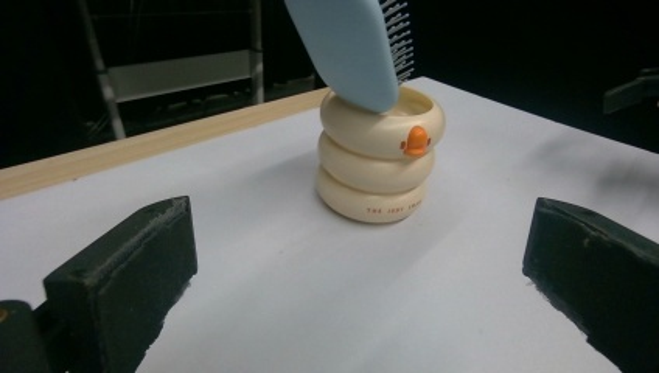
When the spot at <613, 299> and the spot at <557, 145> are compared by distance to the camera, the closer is the spot at <613, 299>.
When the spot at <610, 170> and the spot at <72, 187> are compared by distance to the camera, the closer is the spot at <72, 187>.
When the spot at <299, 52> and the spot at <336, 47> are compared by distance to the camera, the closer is the spot at <336, 47>.
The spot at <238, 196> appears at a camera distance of 313 millimeters.
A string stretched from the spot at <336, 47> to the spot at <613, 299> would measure 180 millimeters.
